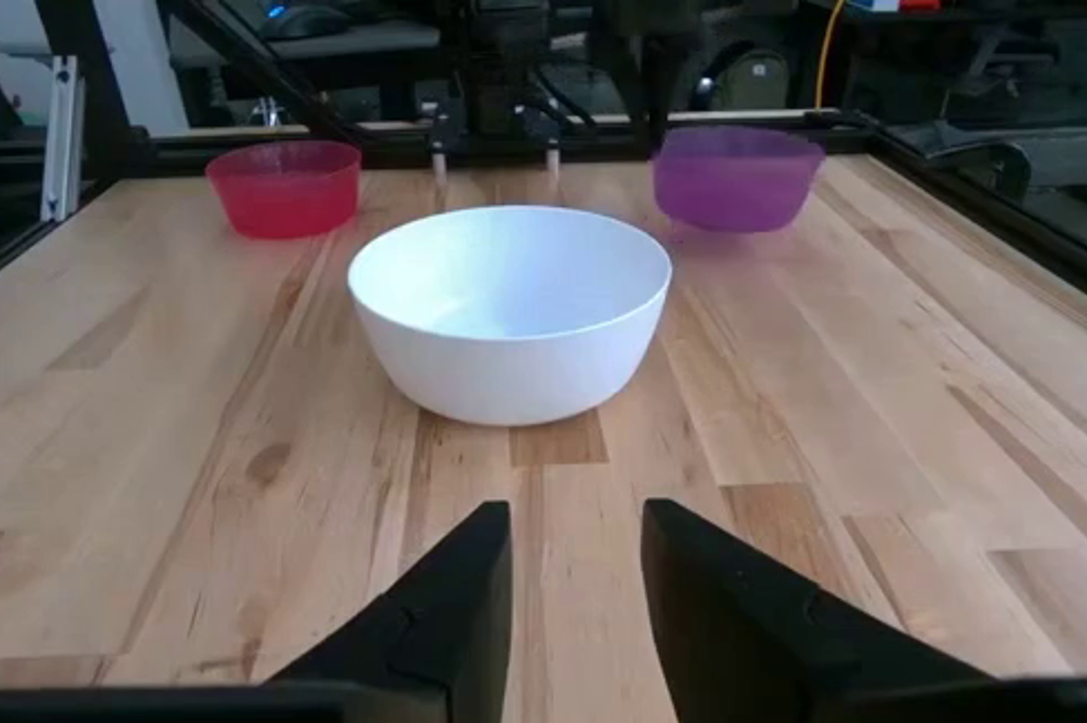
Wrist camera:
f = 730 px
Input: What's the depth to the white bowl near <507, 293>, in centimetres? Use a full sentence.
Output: Seen from the camera, the white bowl near <507, 293> lies at a depth of 43.1 centimetres.
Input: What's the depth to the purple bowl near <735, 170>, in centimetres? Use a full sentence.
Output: Seen from the camera, the purple bowl near <735, 170> lies at a depth of 50.0 centimetres.
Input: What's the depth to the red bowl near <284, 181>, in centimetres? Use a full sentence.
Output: Seen from the camera, the red bowl near <284, 181> lies at a depth of 53.3 centimetres.
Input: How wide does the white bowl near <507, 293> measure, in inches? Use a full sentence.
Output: The span of the white bowl near <507, 293> from edge to edge is 5.4 inches.
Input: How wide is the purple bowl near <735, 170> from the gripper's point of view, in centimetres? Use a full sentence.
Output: To fit around the purple bowl near <735, 170>, the fingers should spread 10.8 centimetres.
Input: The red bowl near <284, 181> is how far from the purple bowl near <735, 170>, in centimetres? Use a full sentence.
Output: The purple bowl near <735, 170> and the red bowl near <284, 181> are 32.4 centimetres apart.
